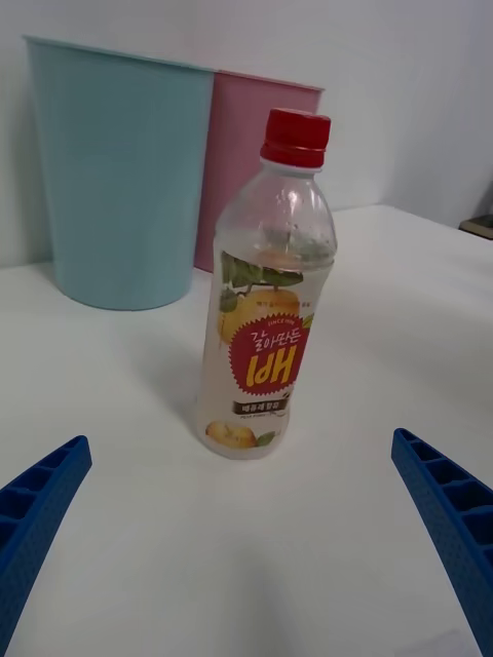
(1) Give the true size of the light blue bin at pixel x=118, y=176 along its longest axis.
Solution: 22 cm
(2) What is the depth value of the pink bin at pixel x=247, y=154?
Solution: 44 cm
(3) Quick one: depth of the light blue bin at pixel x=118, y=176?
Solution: 34 cm
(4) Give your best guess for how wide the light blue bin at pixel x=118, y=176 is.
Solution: 15 cm
